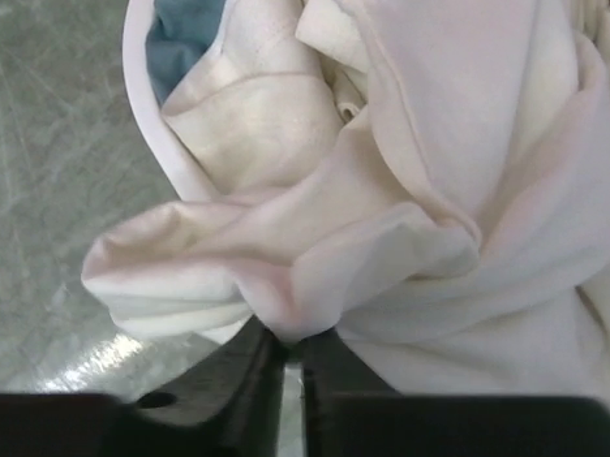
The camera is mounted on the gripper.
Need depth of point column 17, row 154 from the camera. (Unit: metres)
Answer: around 0.282 m
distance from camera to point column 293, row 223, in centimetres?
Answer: around 14.2 cm
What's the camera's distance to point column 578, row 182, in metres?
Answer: around 0.146 m
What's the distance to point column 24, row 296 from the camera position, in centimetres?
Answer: around 27.5 cm
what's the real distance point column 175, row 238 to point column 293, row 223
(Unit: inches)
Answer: around 1.6 in
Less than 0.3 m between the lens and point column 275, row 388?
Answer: yes
